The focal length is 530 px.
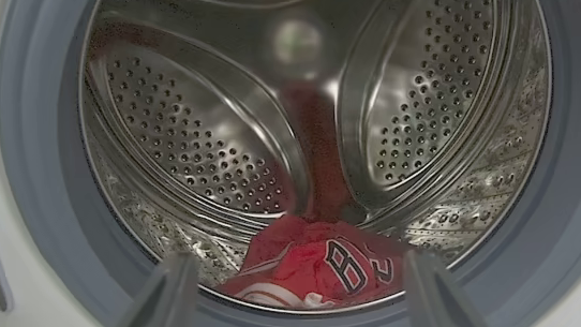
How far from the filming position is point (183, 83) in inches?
26.10

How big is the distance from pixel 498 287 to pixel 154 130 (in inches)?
18.89

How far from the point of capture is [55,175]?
11.34 inches

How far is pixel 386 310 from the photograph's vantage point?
1.341ft

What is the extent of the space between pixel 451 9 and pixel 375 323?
409mm

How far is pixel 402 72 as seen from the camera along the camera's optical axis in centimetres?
66.5

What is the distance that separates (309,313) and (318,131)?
11.96 inches

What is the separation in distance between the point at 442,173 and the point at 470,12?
0.645 feet

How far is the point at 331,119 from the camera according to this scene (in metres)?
0.68

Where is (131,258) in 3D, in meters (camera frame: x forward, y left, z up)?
(0.376, 0.113, -0.068)

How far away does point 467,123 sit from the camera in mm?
686

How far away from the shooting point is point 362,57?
652mm

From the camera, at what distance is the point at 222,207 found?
2.383ft

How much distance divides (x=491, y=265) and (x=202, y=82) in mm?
415

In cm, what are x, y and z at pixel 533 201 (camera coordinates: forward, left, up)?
(35.0, -16.3, -2.5)

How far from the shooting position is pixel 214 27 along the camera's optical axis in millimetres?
626

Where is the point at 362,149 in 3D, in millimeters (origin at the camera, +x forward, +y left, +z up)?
(696, -94, 17)
